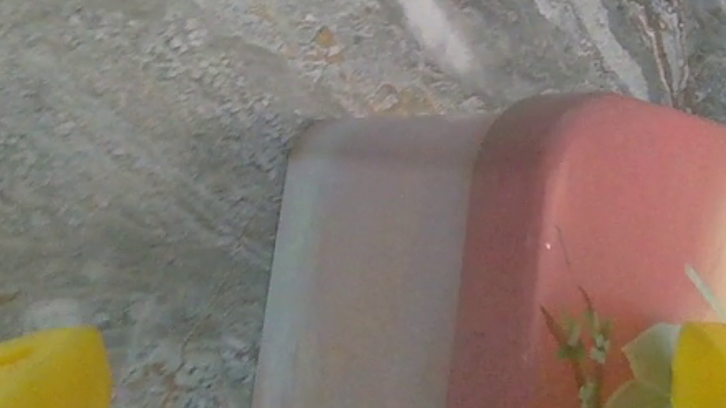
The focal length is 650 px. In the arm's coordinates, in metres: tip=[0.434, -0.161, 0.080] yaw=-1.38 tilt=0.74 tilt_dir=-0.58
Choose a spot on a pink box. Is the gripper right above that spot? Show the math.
Pink box: pixel (473, 267)
Spot straight below the gripper: (233, 289)
Gap right in the image ≈ 0.007 m
Gap up in the image ≈ 0.015 m
Image right, in the arm's axes = (cos(yaw), sin(yaw)) = (cos(-1.38), sin(-1.38)) = (0.190, -0.982)
Image up, in the arm's axes = (-sin(yaw), cos(yaw)) = (0.982, 0.190)
Move = gap right × image right + gap up × image up = 0.007 × (0.190, -0.982) + 0.015 × (0.982, 0.190) = (0.016, -0.004) m
New position = tip + move = (0.434, -0.161) + (0.016, -0.004) = (0.450, -0.165) m
Distance to move = √(0.016² + (-0.004)²) = 0.016 m
Lined up (within 0.02 m)? 0.016 < 0.02, so yes
